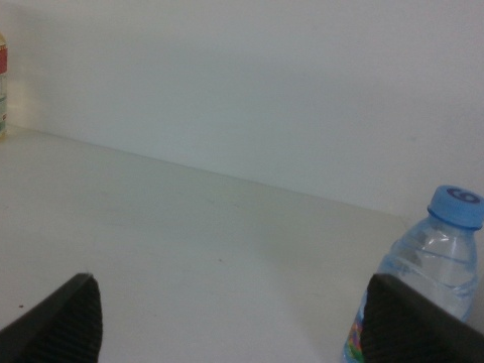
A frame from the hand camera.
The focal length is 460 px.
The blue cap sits 10.1in from the camera.
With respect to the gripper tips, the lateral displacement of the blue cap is 5.1in right.
